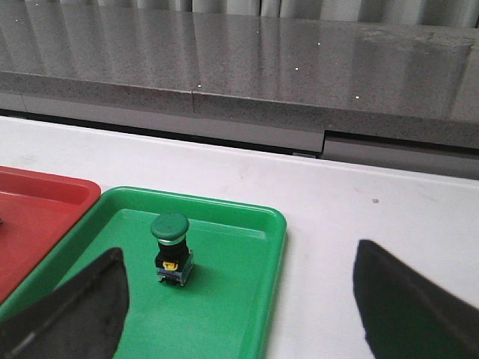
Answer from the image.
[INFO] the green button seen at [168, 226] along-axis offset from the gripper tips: 0.232 m
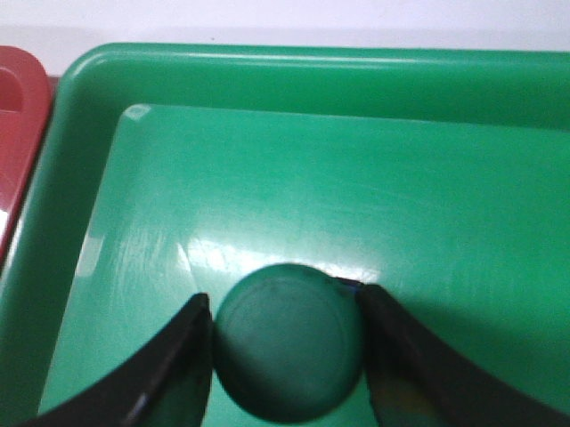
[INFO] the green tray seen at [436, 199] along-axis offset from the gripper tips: 0.066 m
